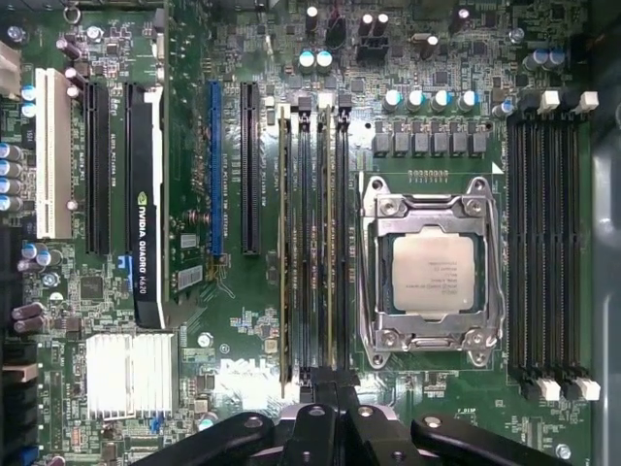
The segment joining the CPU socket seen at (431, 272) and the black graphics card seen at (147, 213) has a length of 14.0 cm.
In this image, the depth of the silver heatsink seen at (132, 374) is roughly 19.7 cm.
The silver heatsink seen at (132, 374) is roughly 4.2 cm across.
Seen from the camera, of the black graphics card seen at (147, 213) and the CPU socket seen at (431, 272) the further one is the CPU socket.
